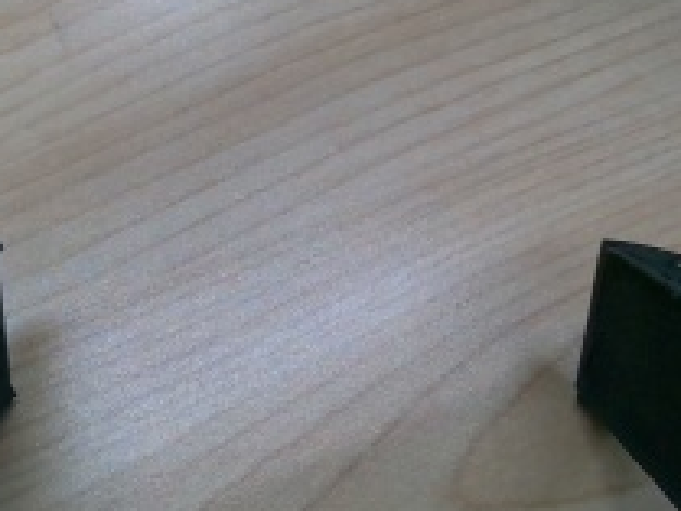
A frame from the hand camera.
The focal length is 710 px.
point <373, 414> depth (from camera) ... 101 millimetres.
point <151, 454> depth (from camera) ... 93 millimetres.
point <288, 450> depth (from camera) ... 97 millimetres.
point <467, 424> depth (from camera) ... 102 millimetres.
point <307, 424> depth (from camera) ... 99 millimetres.
